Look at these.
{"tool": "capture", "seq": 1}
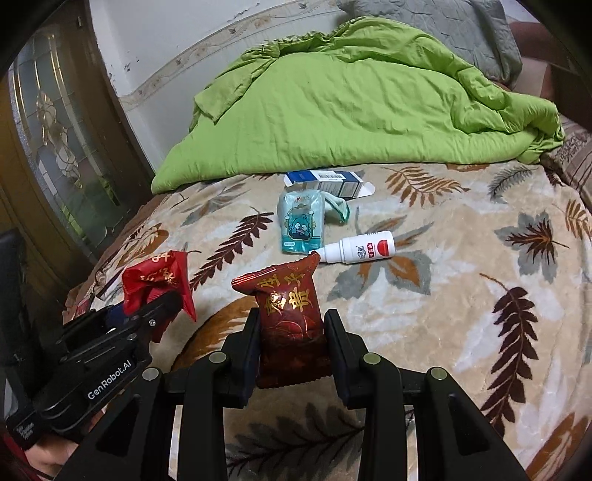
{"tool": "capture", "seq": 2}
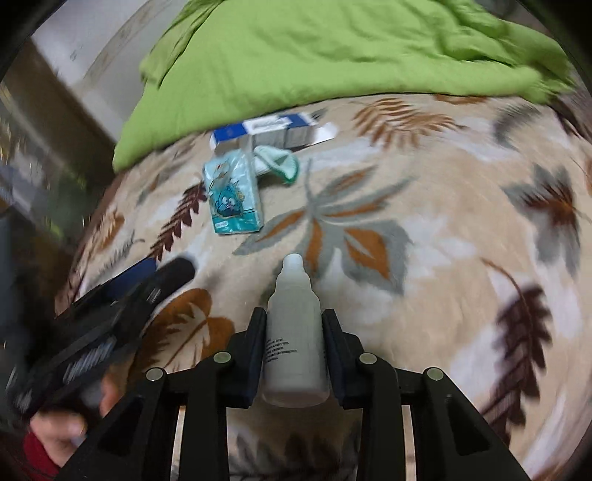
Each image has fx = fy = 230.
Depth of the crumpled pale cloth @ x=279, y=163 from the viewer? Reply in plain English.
It's roughly 20.8 centimeters from the lens.
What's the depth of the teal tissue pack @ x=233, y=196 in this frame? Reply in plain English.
Depth: 19.8 centimeters.
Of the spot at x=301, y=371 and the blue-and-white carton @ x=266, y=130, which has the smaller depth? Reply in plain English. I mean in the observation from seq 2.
I'd say the spot at x=301, y=371.
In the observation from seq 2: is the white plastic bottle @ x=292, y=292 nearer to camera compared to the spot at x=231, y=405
no
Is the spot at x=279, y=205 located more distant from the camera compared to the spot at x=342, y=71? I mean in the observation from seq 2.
no
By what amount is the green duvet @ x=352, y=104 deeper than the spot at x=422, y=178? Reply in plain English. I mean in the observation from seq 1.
Around 10.2 centimeters, I think.
